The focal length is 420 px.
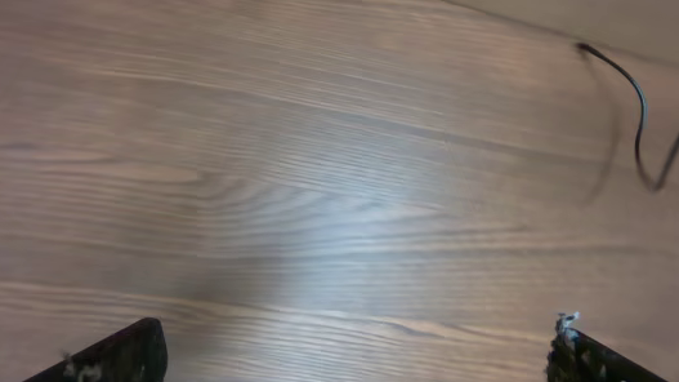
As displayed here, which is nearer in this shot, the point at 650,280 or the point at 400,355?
the point at 400,355

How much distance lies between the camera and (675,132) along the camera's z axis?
54.3cm

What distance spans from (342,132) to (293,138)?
2.11 inches

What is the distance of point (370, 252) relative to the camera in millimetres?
445

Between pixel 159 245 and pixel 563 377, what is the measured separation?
0.39 m

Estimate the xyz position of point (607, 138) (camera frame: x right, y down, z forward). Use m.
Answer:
(0.347, -0.068, 0.521)

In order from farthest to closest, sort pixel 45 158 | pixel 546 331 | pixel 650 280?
1. pixel 650 280
2. pixel 546 331
3. pixel 45 158

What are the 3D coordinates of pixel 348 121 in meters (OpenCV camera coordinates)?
(0.010, -0.075, 0.461)

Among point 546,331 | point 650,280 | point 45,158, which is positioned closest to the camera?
point 45,158

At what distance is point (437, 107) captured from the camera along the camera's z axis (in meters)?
0.48

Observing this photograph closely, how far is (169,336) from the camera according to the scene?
1.313ft

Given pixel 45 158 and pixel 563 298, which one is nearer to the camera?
pixel 45 158

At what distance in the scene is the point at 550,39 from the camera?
525 mm

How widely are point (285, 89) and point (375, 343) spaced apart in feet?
0.93

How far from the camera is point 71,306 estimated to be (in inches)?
15.34

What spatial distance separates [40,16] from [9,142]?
12.7cm

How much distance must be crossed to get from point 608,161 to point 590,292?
168 millimetres

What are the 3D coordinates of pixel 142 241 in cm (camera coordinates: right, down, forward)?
(-18.7, 4.8, 40.7)

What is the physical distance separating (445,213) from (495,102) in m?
0.15

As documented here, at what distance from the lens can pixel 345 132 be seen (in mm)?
459

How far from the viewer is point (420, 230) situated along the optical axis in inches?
18.07

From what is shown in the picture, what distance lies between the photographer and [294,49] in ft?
1.51

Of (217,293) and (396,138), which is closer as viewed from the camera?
(217,293)
